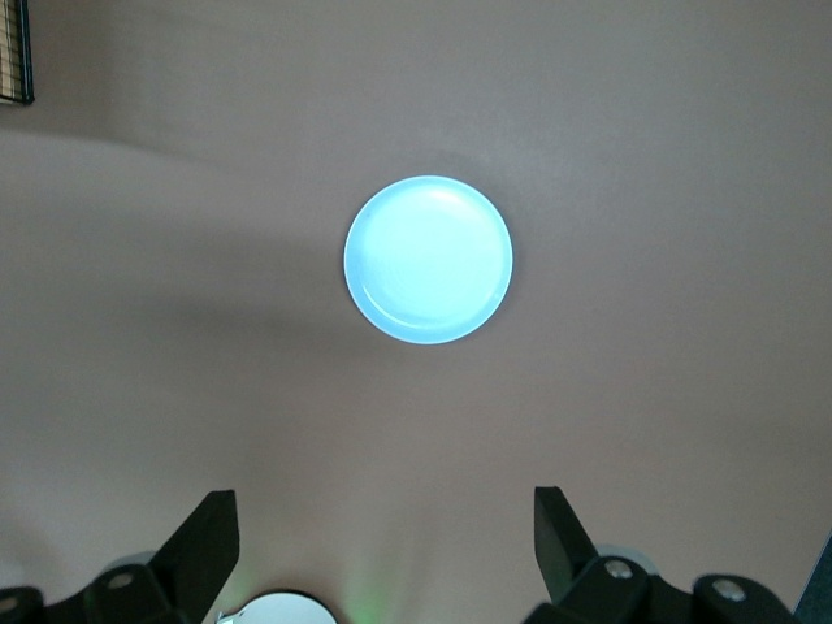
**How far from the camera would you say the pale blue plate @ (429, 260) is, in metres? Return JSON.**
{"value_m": 0.560}

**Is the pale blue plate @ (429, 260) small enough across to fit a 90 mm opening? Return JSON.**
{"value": false}

